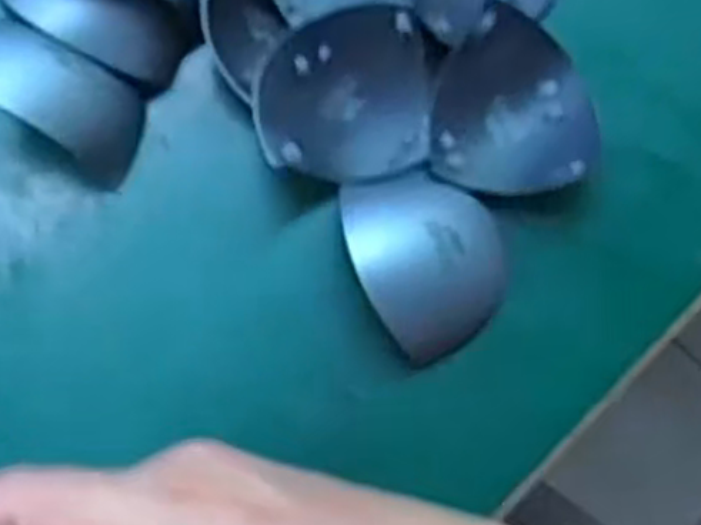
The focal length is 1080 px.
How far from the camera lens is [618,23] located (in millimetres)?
379

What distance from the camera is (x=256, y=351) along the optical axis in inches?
13.92

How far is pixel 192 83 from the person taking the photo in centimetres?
35.9

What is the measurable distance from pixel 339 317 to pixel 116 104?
9.8cm

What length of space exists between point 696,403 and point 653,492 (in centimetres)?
9.9

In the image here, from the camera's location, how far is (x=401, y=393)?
351mm

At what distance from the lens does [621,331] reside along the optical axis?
361mm

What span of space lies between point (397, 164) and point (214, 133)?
0.061m

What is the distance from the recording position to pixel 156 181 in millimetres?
356

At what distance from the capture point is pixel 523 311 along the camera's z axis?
1.173ft

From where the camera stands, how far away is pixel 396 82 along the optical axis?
0.361 metres

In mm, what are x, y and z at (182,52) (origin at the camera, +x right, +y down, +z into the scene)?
(-55, -69, 356)

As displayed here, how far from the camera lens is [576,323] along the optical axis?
1.176ft

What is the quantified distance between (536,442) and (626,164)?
100 mm

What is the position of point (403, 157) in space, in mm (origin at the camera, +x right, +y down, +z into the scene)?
(18, -35, 360)

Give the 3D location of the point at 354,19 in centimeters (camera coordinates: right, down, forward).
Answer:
(0.2, -7.8, 35.1)

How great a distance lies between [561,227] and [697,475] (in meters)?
0.770
